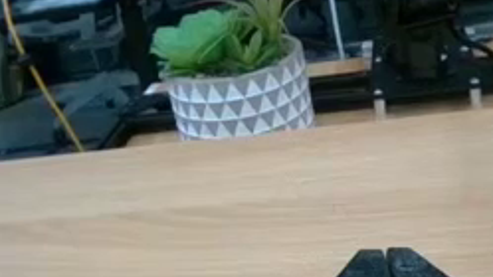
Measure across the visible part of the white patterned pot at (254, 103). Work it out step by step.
True size ≈ 12.4 cm
Edges: (172, 102), (307, 80)
Apparent size = √((307 − 172)² + (102 − 80)²) = 137 px
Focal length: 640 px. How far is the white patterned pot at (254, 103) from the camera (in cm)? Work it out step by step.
Distance = focal length × true size / apparent size = 640 × 12.4 / 137 = 57.9 cm
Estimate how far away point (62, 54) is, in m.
3.157
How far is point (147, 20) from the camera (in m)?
2.282
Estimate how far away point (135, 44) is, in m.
2.158
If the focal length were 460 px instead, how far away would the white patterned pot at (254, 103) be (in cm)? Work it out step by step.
Distance = focal length × true size / apparent size = 460 × 12.4 / 137 = 41.6 cm
